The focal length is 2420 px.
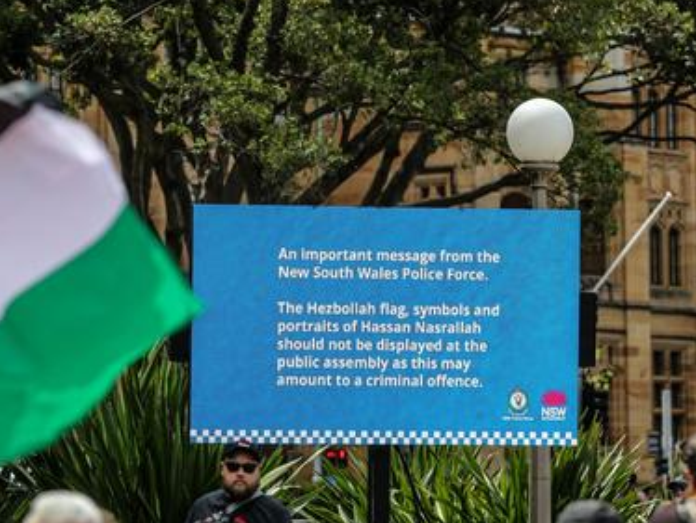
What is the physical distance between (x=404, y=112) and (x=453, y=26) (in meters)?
2.04

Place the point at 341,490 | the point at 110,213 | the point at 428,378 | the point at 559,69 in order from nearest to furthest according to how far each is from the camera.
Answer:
the point at 110,213
the point at 428,378
the point at 341,490
the point at 559,69

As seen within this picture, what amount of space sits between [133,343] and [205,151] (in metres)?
24.5

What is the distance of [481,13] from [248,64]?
3.48 meters

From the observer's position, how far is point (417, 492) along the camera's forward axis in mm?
20739

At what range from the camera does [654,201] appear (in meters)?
69.3

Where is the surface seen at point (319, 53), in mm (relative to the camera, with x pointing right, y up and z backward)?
(-360, 2592, -30150)

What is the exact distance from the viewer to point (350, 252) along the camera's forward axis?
55.2ft

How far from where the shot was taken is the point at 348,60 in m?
30.0

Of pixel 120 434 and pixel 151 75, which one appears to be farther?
pixel 151 75

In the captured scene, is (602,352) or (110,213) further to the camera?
(602,352)

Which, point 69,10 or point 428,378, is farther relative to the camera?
point 69,10

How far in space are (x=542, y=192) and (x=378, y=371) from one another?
1.75 metres

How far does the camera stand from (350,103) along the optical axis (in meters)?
30.4

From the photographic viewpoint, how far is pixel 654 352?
2734 inches

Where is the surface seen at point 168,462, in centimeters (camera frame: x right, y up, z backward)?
(-145, -163, -1950)

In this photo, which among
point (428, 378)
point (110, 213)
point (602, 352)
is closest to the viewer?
point (110, 213)

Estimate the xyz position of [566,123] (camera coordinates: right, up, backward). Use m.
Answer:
(1.45, 0.91, -16.16)

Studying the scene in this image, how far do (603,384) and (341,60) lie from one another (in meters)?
11.2

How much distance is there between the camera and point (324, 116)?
34.9 meters

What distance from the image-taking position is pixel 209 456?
1970cm

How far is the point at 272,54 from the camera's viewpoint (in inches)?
1203

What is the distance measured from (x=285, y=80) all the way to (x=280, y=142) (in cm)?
270
